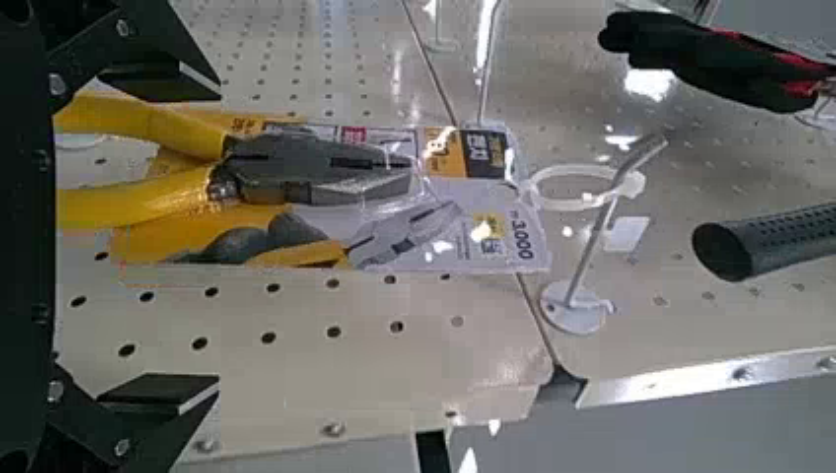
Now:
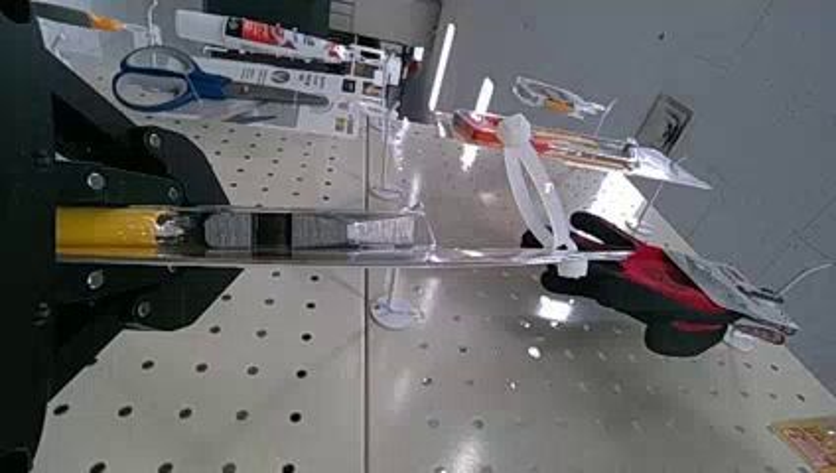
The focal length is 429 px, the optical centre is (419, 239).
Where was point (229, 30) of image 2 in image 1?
out of view
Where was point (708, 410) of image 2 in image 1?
[805, 174]
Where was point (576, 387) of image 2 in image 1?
[672, 167]
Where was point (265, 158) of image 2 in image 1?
[318, 33]
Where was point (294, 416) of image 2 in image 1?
hidden
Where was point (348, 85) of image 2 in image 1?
out of view
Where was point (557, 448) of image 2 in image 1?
[667, 207]
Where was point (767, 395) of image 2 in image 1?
out of view
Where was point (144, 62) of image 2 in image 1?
out of view
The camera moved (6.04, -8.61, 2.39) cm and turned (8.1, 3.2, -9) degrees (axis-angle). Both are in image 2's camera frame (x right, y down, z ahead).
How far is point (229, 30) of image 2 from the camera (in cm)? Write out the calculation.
Same point in image 1: out of view, so can't triangulate
Estimated depth ~ 48.7 cm
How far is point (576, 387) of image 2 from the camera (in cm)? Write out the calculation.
Same point in image 1: (672, 167)
Lens distortion: small
Without the rotation = (672, 167) rotated by (-8.1, -3.2, 9) degrees = (642, 266)
Shift in y = 266 - 387 = -121 px
Pixels from centre = 266 - 239 = 27 px
Depth = (focal length * move down - pixels from centre * move ahead) / shift = (429 * (-8.61) - 27 * 2.39) / (-121) = (-3693.69 - 64.53) / (-121) = -3758.22 / (-121) = 31.1 cm
